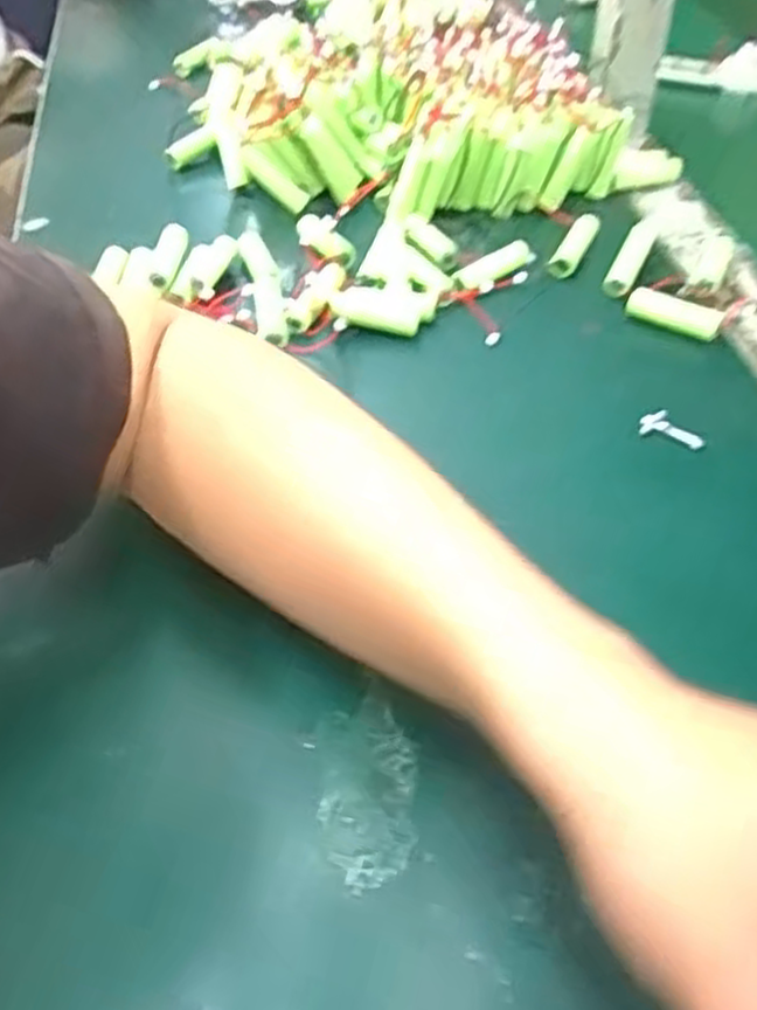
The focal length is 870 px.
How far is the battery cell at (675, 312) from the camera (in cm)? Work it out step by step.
Edges: (627, 299), (722, 329)
Real size: about 5.5 cm
Size in pixels = sqrt((722 - 627)^2 + (329 - 299)^2) = 100 px
Depth = focal length * real size / size in pixels = 870 * 5.5 / 100 = 47.9 cm
